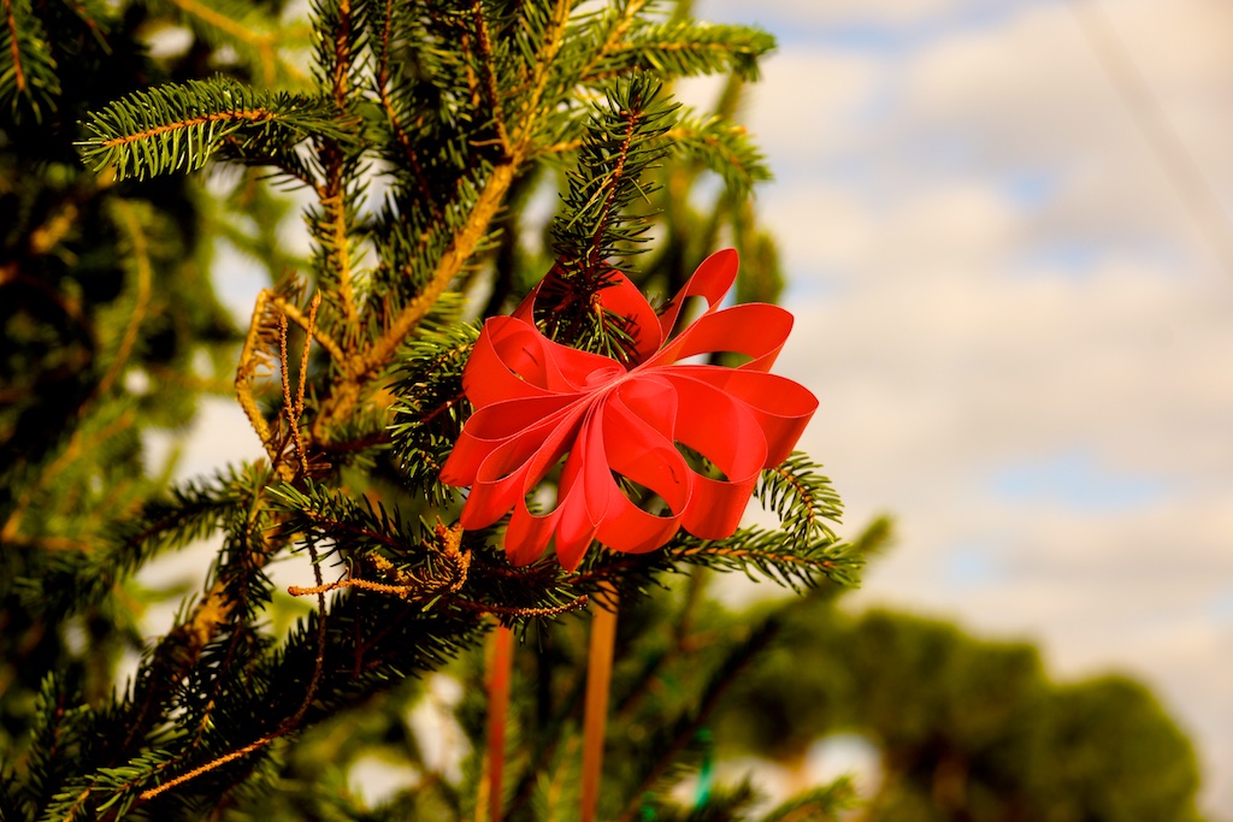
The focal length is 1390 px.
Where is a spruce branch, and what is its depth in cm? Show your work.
Location: (201, 125)
Edge pixels: (78, 143), (337, 111)
Size in pixels = sqrt((337 - 78)^2 + (143 - 111)^2) = 261 px
Real size ≈ 10.0 cm
Depth = focal length * real size / size in pixels = 1390 * 10.0 / 261 = 53.3 cm
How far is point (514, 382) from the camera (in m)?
0.489
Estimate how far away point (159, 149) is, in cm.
52.7
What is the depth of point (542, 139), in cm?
60.6
